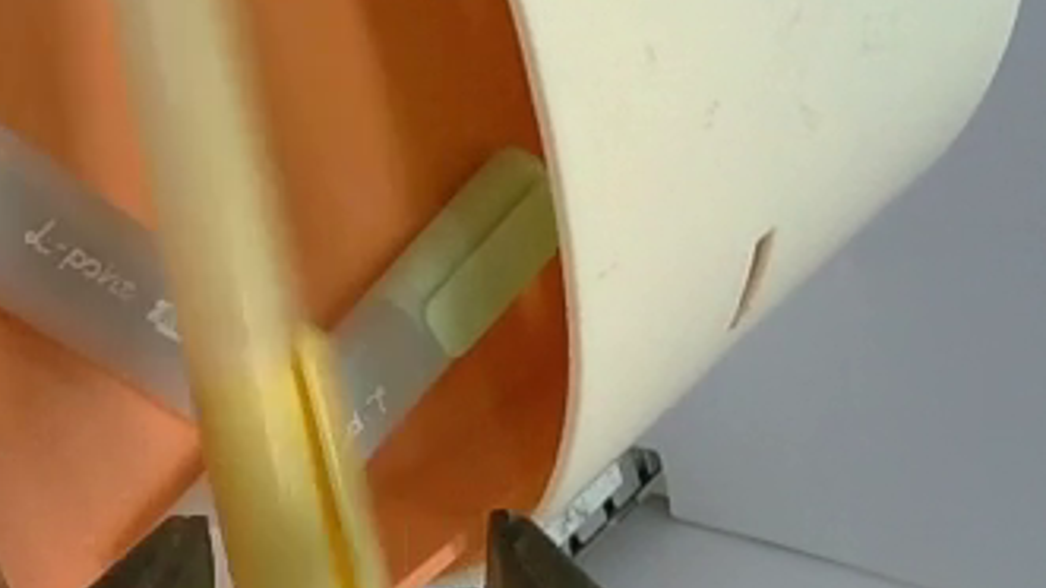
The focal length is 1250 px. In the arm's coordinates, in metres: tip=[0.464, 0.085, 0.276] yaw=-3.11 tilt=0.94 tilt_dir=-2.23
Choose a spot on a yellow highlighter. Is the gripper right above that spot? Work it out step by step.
Yellow highlighter: at (285, 475)
Where the gripper would land: (279, 506)
Gap right in the image ≈ 0.001 m
Gap up in the image ≈ 0.004 m
Image right, in the arm's axes = (cos(yaw), sin(yaw)) = (cos(-3.11), sin(-3.11)) = (-1.000, -0.032)
Image up, in the arm's axes = (-sin(yaw), cos(yaw)) = (0.032, -1.000)
Move = gap right · image right + gap up · image up = 0.001 · (-1.000, -0.032) + 0.004 · (0.032, -1.000) = (-0.001, -0.004) m
New position = tip + move = (0.464, 0.085) + (-0.001, -0.004) = (0.463, 0.081) m
Distance to move = √((-0.001)² + (-0.004)²) = 0.004 m
Lined up (within 0.02 m)? 0.004 < 0.02, so yes
